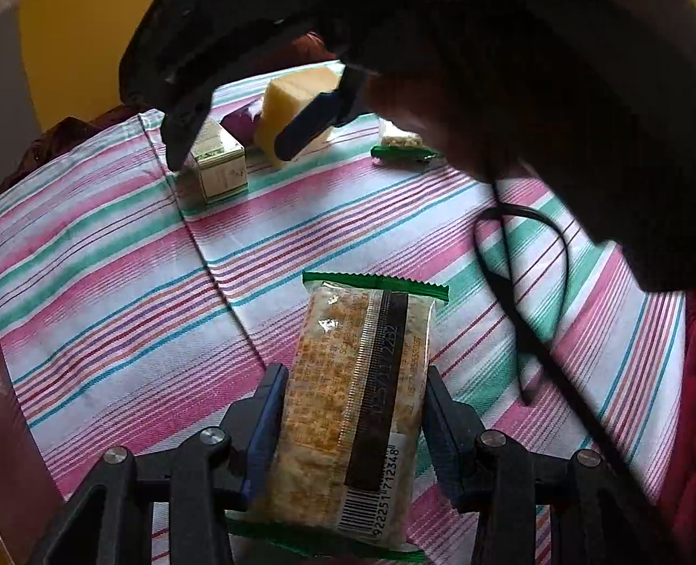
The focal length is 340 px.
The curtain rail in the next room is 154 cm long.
Out of point (427, 102) and point (208, 258), which is closer in? point (427, 102)
Which of point (104, 355) and the black barcode strip seen at (377, 399) is at the greater distance from the camera? point (104, 355)
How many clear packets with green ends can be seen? Two
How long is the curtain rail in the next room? 154 cm
please estimate depth for point (166, 293)
Answer in m. ~0.155 m
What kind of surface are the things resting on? A striped, multicoloured cloth
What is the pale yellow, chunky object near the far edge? It is a yellow block that looks like a sponge.
